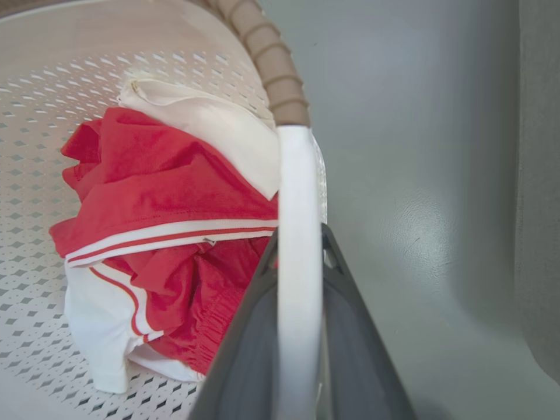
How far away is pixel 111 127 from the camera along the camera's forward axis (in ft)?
0.610

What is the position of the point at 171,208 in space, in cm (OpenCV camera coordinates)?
(-6.5, -0.1, 17.4)

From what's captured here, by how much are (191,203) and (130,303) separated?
0.079 meters

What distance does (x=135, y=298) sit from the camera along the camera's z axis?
18.8 centimetres

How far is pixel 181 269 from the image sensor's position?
0.182 meters

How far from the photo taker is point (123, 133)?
0.606 ft

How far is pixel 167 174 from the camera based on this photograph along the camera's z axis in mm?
179

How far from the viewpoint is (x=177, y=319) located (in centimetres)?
18.0

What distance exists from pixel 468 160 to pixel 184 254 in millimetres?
256

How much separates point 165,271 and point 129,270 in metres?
0.032

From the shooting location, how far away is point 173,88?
19.4 cm

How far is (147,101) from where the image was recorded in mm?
189

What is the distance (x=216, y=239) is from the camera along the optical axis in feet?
0.586

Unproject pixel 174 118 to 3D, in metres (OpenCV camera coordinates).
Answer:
(-0.069, -0.060, 0.189)

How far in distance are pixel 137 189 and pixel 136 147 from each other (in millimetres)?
32

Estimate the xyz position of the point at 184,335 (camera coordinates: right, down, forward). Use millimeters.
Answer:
(-62, 82, 186)

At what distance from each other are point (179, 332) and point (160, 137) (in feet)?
0.421
